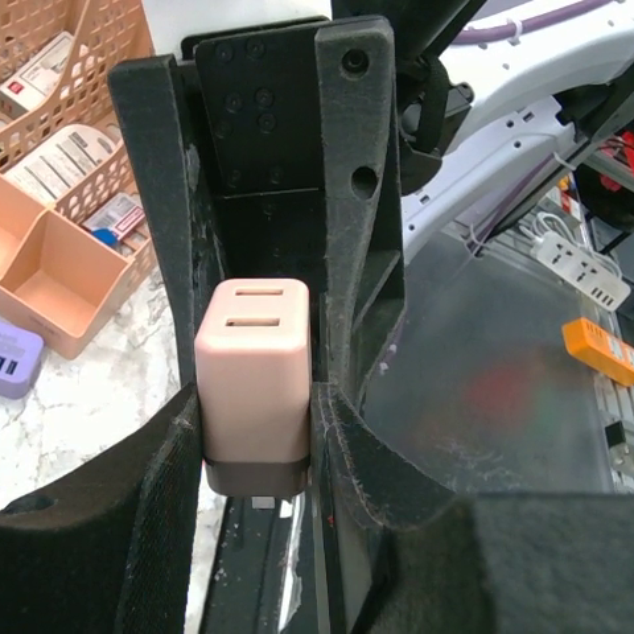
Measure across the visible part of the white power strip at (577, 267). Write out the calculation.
Actual size ≈ 16.8 cm
Edge pixels: (538, 239), (624, 300)
Apparent size = √((624 - 538)² + (300 - 239)²) = 105 px
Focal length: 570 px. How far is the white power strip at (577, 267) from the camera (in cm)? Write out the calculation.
Distance = focal length · actual size / apparent size = 570 · 16.8 / 105 = 91.2 cm
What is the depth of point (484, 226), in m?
0.878
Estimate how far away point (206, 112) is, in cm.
19.1
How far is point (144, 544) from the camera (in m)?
0.075
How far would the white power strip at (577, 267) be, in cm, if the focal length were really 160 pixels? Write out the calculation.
Distance = focal length · actual size / apparent size = 160 · 16.8 / 105 = 25.6 cm
